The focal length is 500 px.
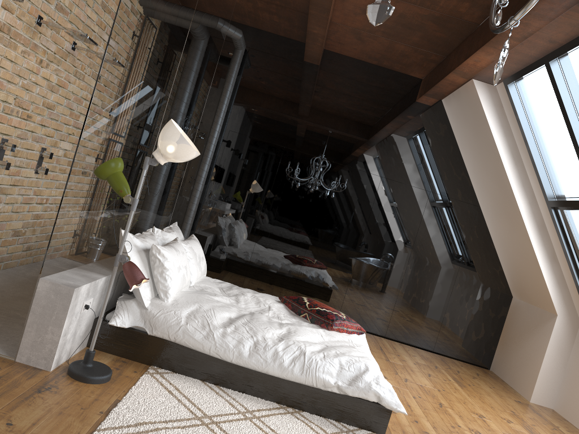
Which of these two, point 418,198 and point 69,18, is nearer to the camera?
point 69,18

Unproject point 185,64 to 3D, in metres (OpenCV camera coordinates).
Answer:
(-0.91, -1.33, 4.38)

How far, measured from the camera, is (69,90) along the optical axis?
4.70 m

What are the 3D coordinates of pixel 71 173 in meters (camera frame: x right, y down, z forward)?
(-1.23, -0.25, 2.83)

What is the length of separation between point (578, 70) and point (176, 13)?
3.24m

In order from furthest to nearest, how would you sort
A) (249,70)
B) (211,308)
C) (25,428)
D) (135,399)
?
(249,70) → (211,308) → (135,399) → (25,428)

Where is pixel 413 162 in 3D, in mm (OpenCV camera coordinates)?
(1607, -710, 6522)

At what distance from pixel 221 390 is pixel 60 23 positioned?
10.7 ft

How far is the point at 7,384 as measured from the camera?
257 cm

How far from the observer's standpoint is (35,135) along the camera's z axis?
4354mm

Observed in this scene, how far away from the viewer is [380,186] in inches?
257

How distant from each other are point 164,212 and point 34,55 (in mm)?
1910

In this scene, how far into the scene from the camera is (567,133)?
4.55 meters

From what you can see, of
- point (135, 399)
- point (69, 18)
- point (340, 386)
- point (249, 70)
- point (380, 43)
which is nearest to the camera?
point (135, 399)

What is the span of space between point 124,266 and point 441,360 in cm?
465

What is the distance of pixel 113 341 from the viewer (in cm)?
334

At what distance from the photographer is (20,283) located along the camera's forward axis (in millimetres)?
4245

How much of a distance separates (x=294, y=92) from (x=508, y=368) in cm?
436

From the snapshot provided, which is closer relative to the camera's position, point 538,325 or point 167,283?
point 167,283

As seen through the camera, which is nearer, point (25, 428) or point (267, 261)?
point (25, 428)

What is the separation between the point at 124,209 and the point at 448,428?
3054 millimetres

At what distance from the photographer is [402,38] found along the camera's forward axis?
5.38m

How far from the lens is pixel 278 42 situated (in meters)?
6.48
